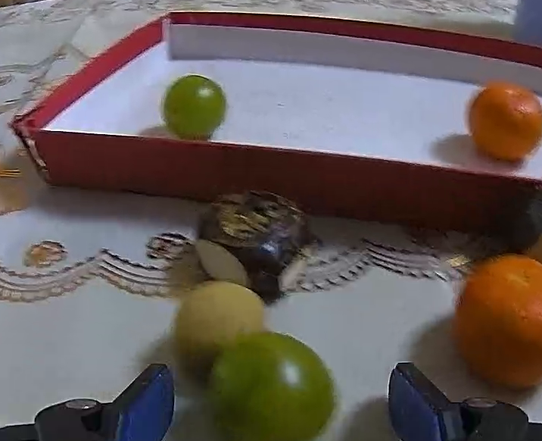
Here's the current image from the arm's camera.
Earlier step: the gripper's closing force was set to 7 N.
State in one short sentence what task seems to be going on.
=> The gripper seems to be sorting or moving fruits into the box.
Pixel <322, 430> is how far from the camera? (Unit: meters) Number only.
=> 0.142
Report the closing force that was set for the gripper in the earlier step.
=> The closing force was set to 7 N.
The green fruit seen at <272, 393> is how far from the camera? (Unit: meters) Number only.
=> 0.137
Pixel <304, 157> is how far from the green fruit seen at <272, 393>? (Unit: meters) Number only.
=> 0.108
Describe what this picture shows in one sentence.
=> A gripper's dark fingertips are near a green fruit, a pale yellow fruit, an orange fruit and a dark brown object on a patterned cream tablecloth, with a red-sided, white-lined box behind them holding another green fruit and an orange one.
